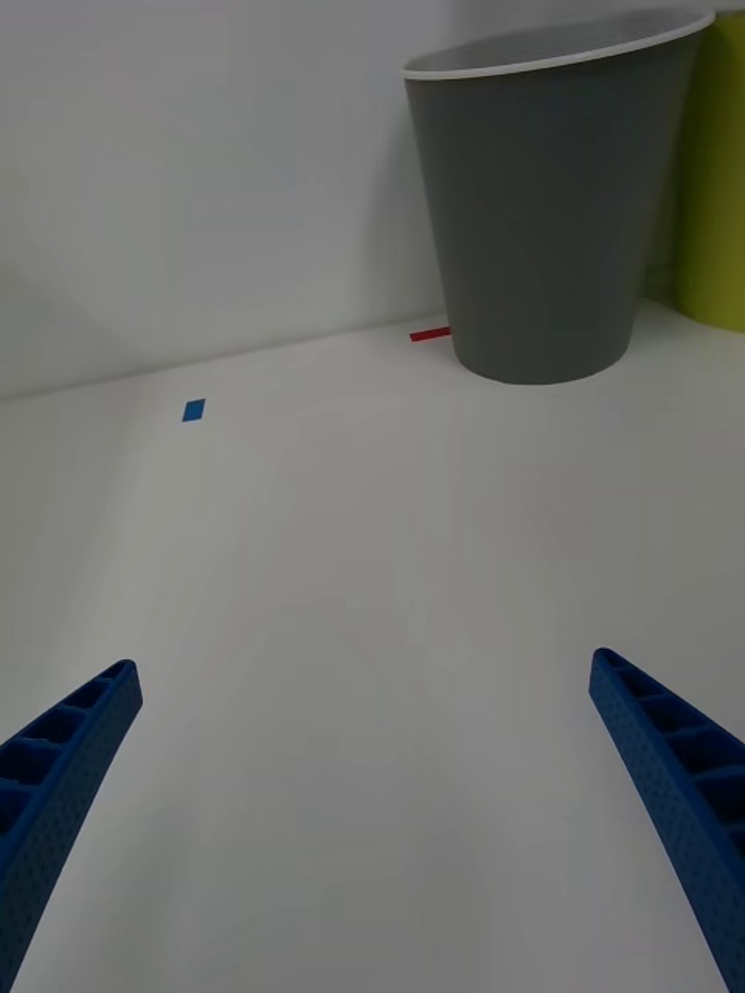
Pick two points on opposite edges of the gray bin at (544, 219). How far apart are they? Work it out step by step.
True size ~ 27.2 cm
Opposite edges: (554, 26), (615, 362)
Apparent size = sqrt((615 - 554)**2 + (362 - 26)**2) = 341 px
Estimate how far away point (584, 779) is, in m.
0.264
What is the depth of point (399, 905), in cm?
23.9
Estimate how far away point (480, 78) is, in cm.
35.2
